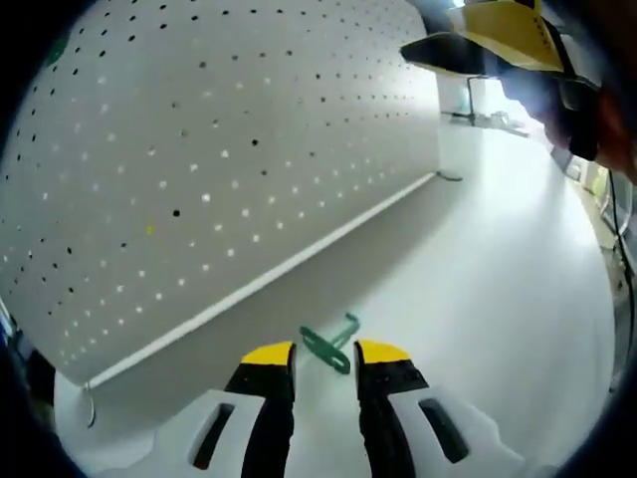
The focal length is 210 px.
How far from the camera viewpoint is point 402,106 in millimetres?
238

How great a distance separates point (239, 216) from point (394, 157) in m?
0.219

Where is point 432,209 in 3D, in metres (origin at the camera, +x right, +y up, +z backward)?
(0.153, 0.046, -0.261)

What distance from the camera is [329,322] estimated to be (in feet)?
0.509

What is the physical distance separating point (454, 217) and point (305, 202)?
19.3cm

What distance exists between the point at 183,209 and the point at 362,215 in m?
0.203

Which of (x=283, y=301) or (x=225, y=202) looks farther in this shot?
(x=283, y=301)

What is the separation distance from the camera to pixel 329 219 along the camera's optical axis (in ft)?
0.753

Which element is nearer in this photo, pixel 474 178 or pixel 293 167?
pixel 293 167

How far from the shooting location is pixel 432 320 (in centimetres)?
13.6

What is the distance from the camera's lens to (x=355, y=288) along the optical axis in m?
0.178

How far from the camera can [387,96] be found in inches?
8.43

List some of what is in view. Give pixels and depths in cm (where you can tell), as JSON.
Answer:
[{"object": "white table", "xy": [498, 259], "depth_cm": 16.2}, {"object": "green hook", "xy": [330, 344]}, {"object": "pegboard", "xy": [199, 149], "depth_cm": 12.2}]

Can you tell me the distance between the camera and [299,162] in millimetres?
179

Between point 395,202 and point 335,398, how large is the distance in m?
0.264

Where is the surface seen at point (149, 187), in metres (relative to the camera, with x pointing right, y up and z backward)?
(-0.119, 0.038, -0.107)

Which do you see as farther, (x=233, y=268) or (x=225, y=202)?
(x=233, y=268)

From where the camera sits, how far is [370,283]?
180mm
